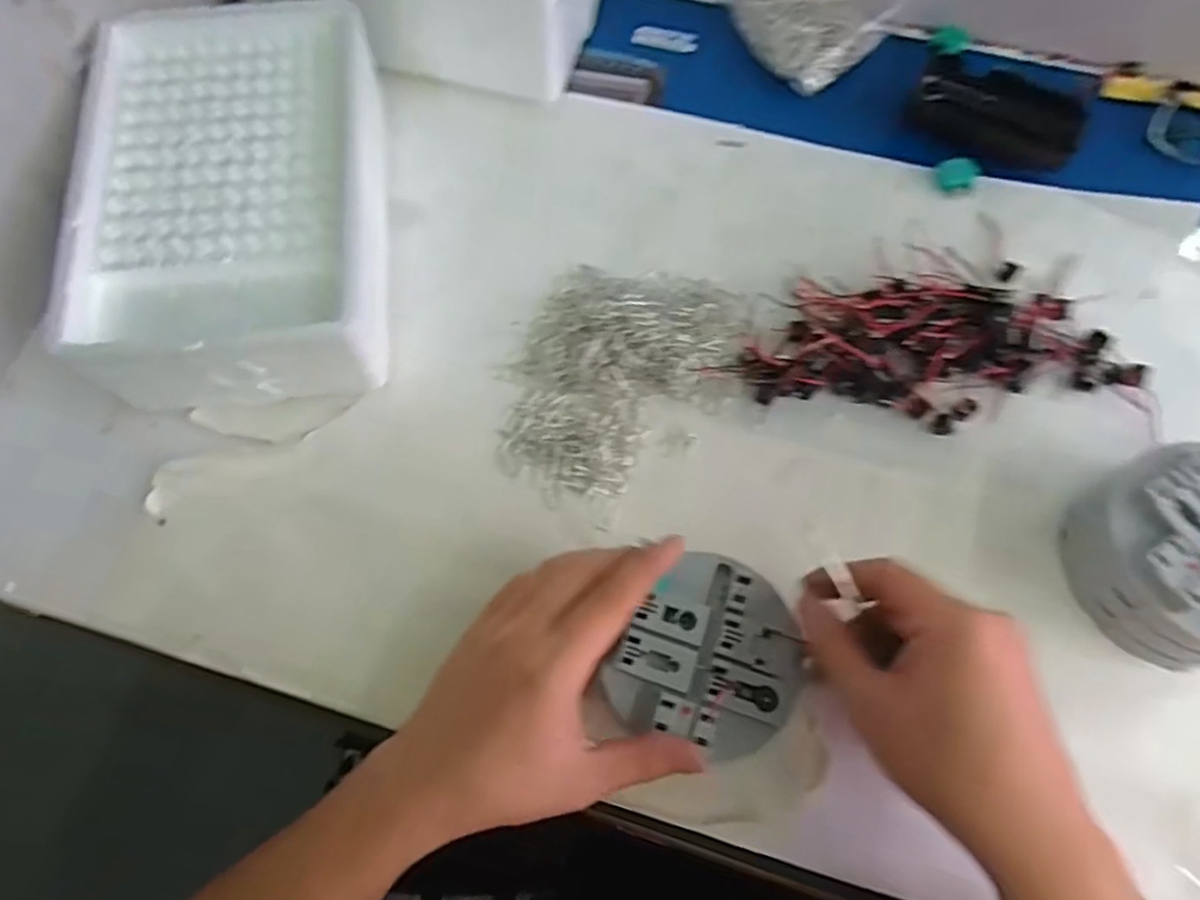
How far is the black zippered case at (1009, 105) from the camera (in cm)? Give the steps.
Opposite edges: (914, 88), (1078, 149)
Physical size ~ 12.0 cm
Size in pixels = sqrt((1078 - 914)**2 + (149 - 88)**2) = 175 px
Focal length ~ 660 px
Distance = focal length * physical size / size in pixels = 660 * 12.0 / 175 = 45.3 cm
